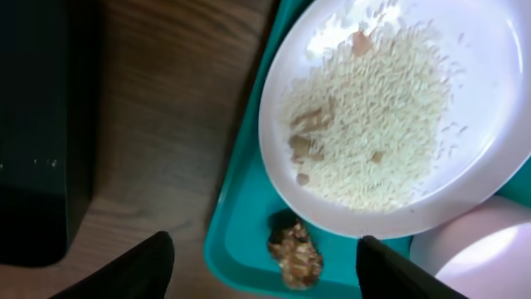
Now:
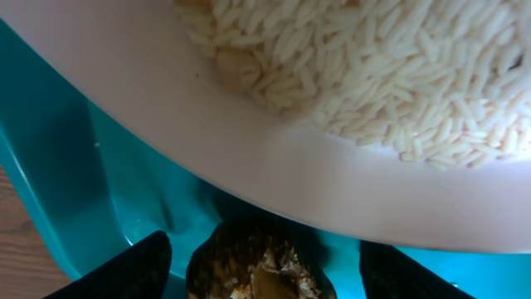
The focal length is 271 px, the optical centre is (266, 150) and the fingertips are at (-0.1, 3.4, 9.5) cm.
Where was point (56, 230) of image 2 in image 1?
[215, 232]
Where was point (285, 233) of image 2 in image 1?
[301, 223]
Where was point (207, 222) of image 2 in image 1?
[263, 241]
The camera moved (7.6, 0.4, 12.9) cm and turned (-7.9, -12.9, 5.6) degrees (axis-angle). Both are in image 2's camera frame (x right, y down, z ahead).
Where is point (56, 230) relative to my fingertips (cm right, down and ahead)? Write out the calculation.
Same point in image 1: (215, 232)
Lens distortion: small
Without the rotation = (215, 232) rotated by (7.9, 12.9, -5.6) degrees = (283, 193)
Disparity in x = 283 - 56 = 227 px
Pixels from centre = 283 - 266 = 17 px
Depth = (focal length * move right - pixels from centre * move ahead) / disparity = (271 * 7.6 - 17 * 12.9) / 227 = (2059.6 - 219.3) / 227 = 1840.3 / 227 = 8.1 cm
Right of the camera = (x - centre x) * depth / focal length = (56 - 266) * 8.1 / 271 = -6.3 cm
Down from the camera = (y - centre y) * depth / focal length = (230 - 150) * 8.1 / 271 = 2.4 cm
Offset = (right, down, depth) - fingertips = (-6.3, 2.4, 8.1) - (-0.1, 3.4, 9.5) = (-6.2, -1.0, -1.4) cm
Is that point where the fingertips would close? no
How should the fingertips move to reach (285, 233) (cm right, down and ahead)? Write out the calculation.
Same point in image 1: (301, 223)
Lens distortion: small
Without the rotation = (301, 223) rotated by (7.9, 12.9, -5.6) degrees = (370, 180)
Disparity in x = 370 - 285 = 85 px
Pixels from centre = 370 - 266 = 104 px
Depth = (focal length * move right - pixels from centre * move ahead) / disparity = (271 * 7.6 - 104 * 12.9) / 85 = (2059.6 - 1341.6) / 85 = 718 / 85 = 8.4 cm
Right of the camera = (x - centre x) * depth / focal length = (285 - 266) * 8.4 / 271 = 0.6 cm
Down from the camera = (y - centre y) * depth / focal length = (233 - 150) * 8.4 / 271 = 2.6 cm
Offset = (right, down, depth) - fingertips = (0.6, 2.6, 8.4) - (-0.1, 3.4, 9.5) = (0.7, -0.8, -1.1) cm
Is that point where the fingertips would close? maybe
